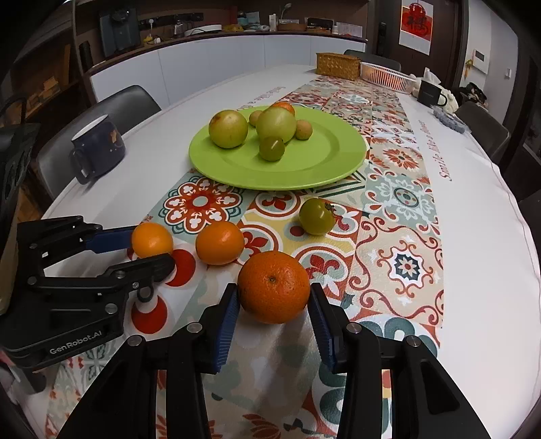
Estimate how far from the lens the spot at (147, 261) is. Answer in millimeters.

about 120 mm

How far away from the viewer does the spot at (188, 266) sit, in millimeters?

about 154 mm

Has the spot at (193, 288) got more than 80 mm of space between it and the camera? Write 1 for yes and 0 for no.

1

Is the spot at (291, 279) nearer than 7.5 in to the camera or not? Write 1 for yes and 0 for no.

1

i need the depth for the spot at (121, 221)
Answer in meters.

about 0.187 m

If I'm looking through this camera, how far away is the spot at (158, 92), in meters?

about 0.779 m

